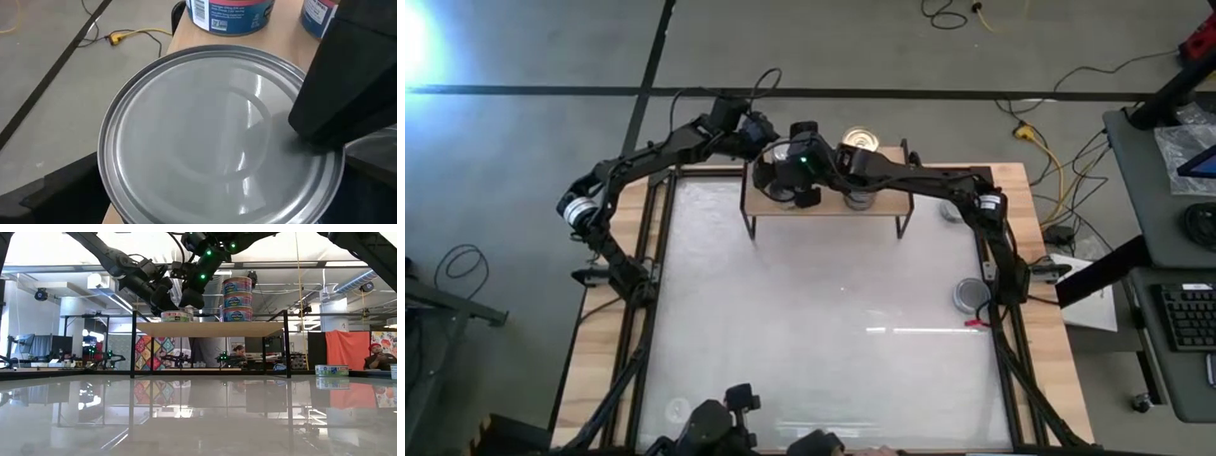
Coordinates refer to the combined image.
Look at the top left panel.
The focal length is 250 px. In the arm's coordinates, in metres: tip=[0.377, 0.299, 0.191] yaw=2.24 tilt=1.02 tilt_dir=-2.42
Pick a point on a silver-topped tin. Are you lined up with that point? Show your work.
Silver-topped tin: pixel (214, 149)
Going straight down, the gripper lands at: (217, 157)
Error right in the picture: about -0.001 m
Error up in the picture: about -0.011 m, ignoring height (the point only appears above the landing spot because of the viewpoint)
Picture right, in the arm's axes = (cos(yaw), sin(yaw)) = (cos(2.24), sin(2.24)) = (-0.620, 0.784)
Picture up, in the arm's axes = (-sin(yaw), cos(yaw)) = (-0.784, -0.620)
Move = error right * picture right + error up * picture up = -0.001 * (-0.620, 0.784) + (-0.011) * (-0.784, -0.620) = (0.009, 0.006) m
Target = tip + move = (0.377, 0.299) + (0.009, 0.006) = (0.386, 0.305) m
Distance to move = sqrt(0.009^2 + 0.006^2) = 0.011 m
Lined up (within 0.02 m)? 0.011 < 0.02, so yes
